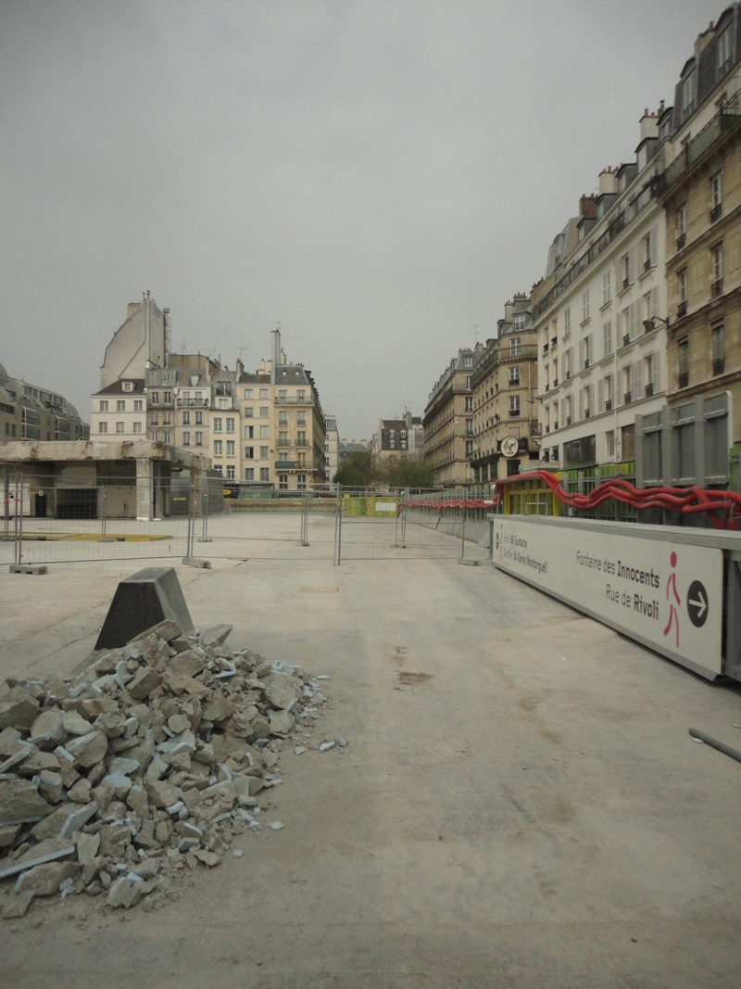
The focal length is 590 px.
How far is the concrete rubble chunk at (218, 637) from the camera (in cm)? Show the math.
Edge pixels: (200, 639), (232, 630)
True size: about 33.1 cm
Size in pixels = sqrt((232 - 200)^2 + (639 - 630)^2) = 33 px
Distance = focal length * true size / size in pixels = 590 * 33.1 / 33 = 591.8 cm
